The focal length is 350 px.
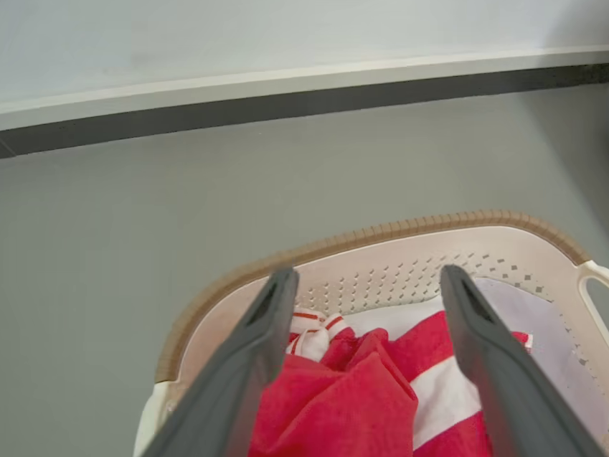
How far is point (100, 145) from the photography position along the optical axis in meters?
0.478

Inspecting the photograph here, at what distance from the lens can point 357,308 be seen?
31.1 centimetres

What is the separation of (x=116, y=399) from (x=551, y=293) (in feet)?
1.268

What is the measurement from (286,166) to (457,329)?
0.393 meters

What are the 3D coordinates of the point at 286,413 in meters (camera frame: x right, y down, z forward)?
(-0.009, 0.094, 0.175)

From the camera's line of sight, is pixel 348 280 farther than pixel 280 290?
Yes

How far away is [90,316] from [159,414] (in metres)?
0.237

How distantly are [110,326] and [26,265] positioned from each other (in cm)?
12.0

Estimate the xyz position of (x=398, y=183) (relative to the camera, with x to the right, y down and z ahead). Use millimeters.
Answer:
(121, -59, 442)

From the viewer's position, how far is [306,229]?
0.411 metres

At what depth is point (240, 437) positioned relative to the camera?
0.066m

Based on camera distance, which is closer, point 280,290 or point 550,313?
point 280,290

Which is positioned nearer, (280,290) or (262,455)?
(280,290)

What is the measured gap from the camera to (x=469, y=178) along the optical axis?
444mm

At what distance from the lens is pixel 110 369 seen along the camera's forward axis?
344 millimetres

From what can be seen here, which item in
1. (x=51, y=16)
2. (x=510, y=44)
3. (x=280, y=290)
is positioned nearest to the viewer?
(x=280, y=290)

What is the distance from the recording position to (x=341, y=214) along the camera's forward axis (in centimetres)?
42.1

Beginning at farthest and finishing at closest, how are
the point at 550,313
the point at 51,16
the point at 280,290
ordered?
the point at 51,16, the point at 550,313, the point at 280,290

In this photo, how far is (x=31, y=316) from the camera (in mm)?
373

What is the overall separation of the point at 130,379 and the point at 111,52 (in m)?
0.324

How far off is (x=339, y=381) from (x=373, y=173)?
1.047 ft

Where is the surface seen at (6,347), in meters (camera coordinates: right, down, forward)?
(-0.281, 0.113, 0.358)

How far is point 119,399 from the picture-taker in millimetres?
330
